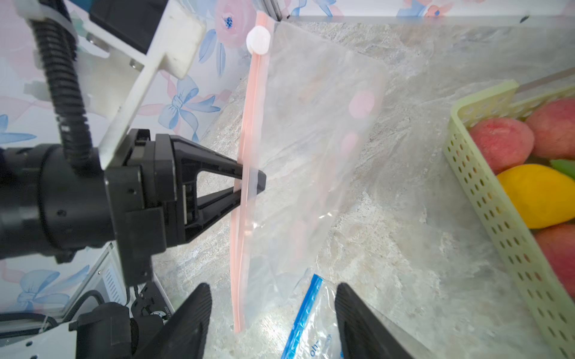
How far in front of the end effector tip, along its axis, is the blue zipper near (308,302)? Round it. The remaining forward travel before the fingers are even with the blue zipper near (308,302) is 13 centimeters.
Would lining up on the blue zipper near (308,302) mean heading right? Yes
From the end effector's own viewpoint, up or down to point at the blue zipper near (308,302)? For the fingers to point right at the blue zipper near (308,302), the wrist-cam view says move down.
